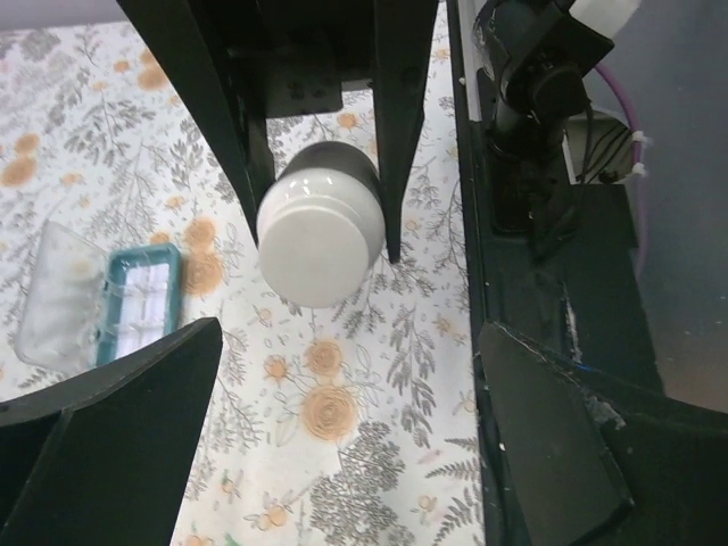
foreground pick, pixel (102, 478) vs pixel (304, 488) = pixel (102, 478)
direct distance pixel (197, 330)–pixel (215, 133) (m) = 0.080
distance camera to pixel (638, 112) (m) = 0.423
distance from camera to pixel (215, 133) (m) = 0.168
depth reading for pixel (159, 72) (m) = 0.526
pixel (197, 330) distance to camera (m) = 0.129
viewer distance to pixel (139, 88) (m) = 0.518
